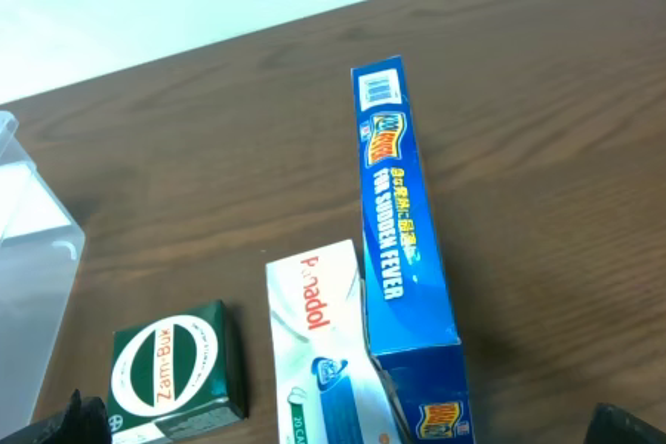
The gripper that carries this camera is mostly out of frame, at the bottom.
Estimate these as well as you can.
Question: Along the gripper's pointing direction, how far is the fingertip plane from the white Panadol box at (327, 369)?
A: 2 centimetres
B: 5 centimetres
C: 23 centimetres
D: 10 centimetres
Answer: D

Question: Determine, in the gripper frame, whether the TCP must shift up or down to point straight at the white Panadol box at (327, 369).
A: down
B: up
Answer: A

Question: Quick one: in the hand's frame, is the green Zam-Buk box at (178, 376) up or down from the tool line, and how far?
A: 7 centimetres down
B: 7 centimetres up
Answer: A

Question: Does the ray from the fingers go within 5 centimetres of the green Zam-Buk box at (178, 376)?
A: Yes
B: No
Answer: B

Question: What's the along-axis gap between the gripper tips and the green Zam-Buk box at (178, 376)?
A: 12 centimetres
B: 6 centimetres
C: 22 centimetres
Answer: A

